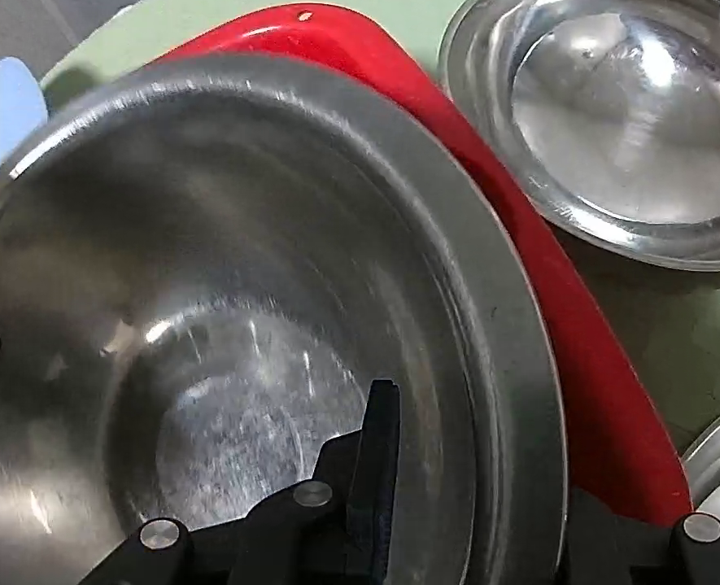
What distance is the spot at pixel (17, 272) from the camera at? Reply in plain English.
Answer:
From where the picture was taken, the spot at pixel (17, 272) is about 6.1 inches away.
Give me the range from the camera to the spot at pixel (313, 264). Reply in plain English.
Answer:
Measured from the camera, the spot at pixel (313, 264) is 6.0 inches away.
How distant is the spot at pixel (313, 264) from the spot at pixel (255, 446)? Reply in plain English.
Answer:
The direct distance between the spot at pixel (255, 446) and the spot at pixel (313, 264) works out to 2.7 inches.
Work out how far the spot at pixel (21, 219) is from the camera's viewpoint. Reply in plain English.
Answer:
Relative to the camera, the spot at pixel (21, 219) sits at a depth of 5.9 inches.
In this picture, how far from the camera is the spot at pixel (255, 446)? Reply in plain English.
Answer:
Relative to the camera, the spot at pixel (255, 446) sits at a depth of 6.7 inches.
